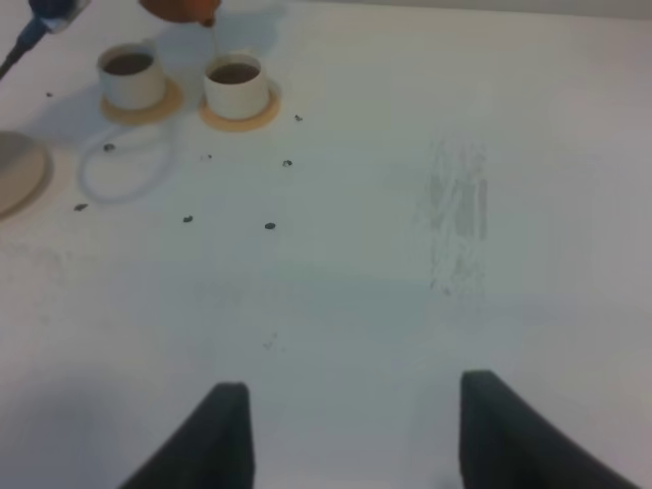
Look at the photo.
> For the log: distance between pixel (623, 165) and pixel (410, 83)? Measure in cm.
20cm
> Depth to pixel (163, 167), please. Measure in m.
0.52m
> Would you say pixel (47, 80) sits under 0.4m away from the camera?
no
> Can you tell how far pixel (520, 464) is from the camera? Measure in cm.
9cm
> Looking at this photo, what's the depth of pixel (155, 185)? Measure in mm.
509mm
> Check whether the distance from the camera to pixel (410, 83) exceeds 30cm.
yes
